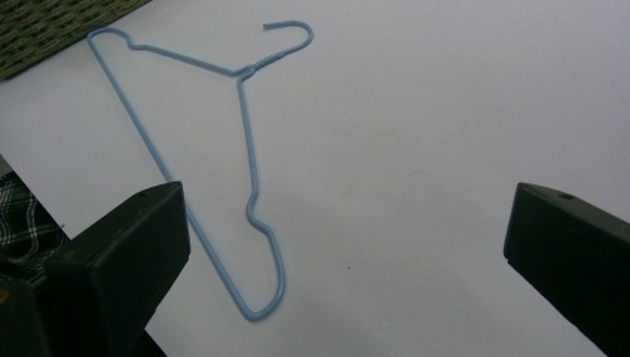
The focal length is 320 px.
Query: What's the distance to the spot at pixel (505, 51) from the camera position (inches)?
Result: 11.9
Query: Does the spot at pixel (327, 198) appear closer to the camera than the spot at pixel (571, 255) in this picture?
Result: nope
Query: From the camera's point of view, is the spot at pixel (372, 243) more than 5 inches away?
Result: yep
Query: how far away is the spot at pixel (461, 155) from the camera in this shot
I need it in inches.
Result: 9.6
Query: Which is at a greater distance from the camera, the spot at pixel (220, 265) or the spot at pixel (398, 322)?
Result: spot at pixel (220, 265)
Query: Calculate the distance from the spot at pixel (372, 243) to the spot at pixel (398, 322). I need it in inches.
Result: 2.0
